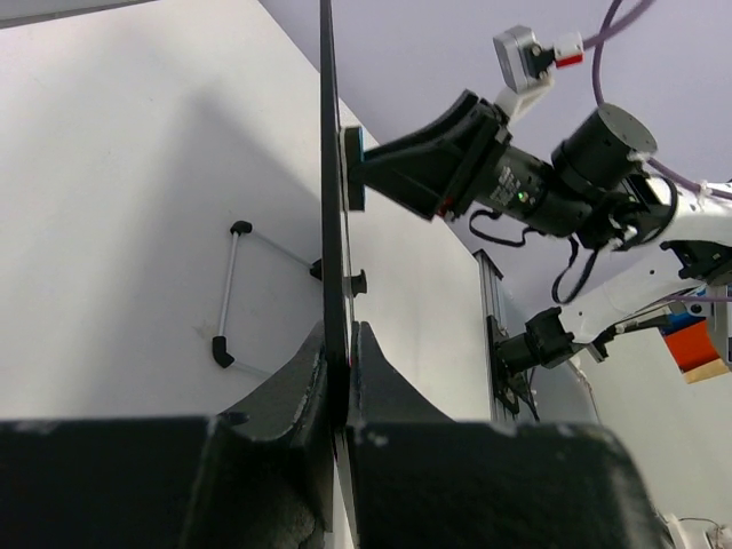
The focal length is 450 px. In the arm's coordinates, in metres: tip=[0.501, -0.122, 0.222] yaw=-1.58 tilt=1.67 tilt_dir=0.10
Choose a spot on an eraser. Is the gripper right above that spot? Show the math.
Eraser: at (353, 169)
Where the gripper would land: (90, 494)
Offset right in the image ≈ 0.052 m
Offset up in the image ≈ 0.255 m
Image right, in the arm's axes = (cos(yaw), sin(yaw)) = (cos(-1.58), sin(-1.58)) = (-0.009, -1.000)
Image up, in the arm's axes = (-sin(yaw), cos(yaw)) = (1.000, -0.009)
Move = offset right * image right + offset up * image up = 0.052 * (-0.009, -1.000) + 0.255 * (1.000, -0.009) = (0.255, -0.054) m
Goal = tip + move = (0.501, -0.122) + (0.255, -0.054) = (0.756, -0.176) m
Distance to move = sqrt(0.255^2 + (-0.054)^2) = 0.261 m
Lined up (within 0.02 m)? 0.261 >= 0.02, so no
